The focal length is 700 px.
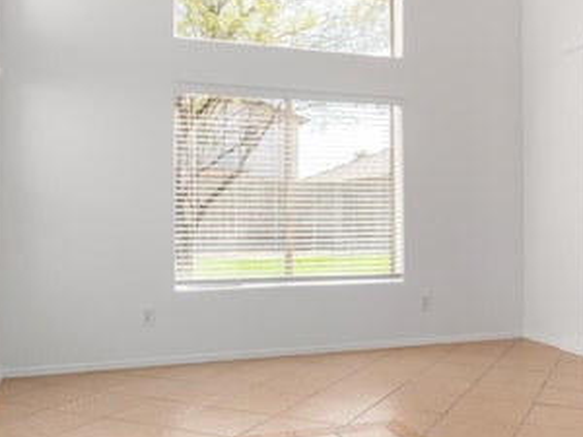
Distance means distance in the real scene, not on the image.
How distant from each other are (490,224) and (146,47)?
3059 mm

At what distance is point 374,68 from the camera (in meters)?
5.52

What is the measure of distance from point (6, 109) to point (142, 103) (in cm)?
86

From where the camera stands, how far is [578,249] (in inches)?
203

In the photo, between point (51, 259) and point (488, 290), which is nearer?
point (51, 259)

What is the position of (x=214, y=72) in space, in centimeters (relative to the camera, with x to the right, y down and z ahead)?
(-54, -106, 516)

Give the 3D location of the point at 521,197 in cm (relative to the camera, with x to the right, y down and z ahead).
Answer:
(199, -18, 586)

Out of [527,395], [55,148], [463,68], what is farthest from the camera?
[463,68]

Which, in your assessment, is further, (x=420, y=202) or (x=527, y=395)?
(x=420, y=202)

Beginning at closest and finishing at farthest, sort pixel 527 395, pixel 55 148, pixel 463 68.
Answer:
pixel 527 395, pixel 55 148, pixel 463 68

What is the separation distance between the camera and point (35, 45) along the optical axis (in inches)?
189

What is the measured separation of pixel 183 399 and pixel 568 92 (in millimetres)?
3617

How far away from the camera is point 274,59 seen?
5.28 meters

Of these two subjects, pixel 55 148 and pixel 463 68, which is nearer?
pixel 55 148

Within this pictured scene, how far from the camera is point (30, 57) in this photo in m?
4.80

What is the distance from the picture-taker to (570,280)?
5.29 meters

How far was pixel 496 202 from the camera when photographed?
228 inches

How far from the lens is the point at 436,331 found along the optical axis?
5688 millimetres

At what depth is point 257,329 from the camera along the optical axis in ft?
17.3

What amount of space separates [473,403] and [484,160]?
8.08 ft

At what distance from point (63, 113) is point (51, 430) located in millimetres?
2160

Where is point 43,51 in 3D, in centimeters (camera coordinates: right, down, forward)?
(-163, -111, 482)

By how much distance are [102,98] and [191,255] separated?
125 centimetres
